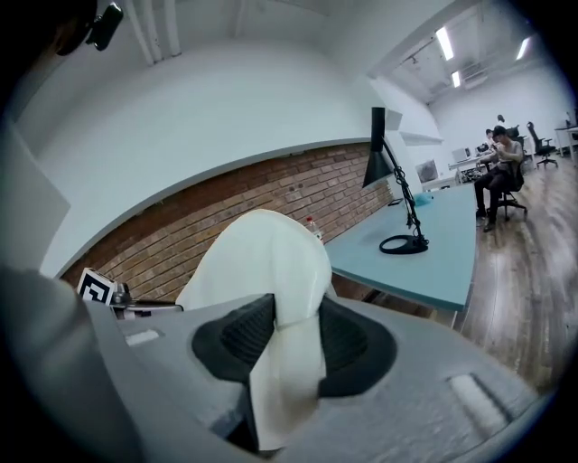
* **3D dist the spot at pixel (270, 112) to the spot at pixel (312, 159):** 43.7 cm.
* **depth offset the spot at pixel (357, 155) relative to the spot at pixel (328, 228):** 15.7 cm.
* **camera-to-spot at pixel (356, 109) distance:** 101.7 cm.
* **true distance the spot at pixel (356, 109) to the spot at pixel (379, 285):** 154.2 cm.
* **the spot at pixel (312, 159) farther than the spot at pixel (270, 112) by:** 23.5 cm.
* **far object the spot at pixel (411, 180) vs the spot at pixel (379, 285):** The spot at pixel (411, 180).
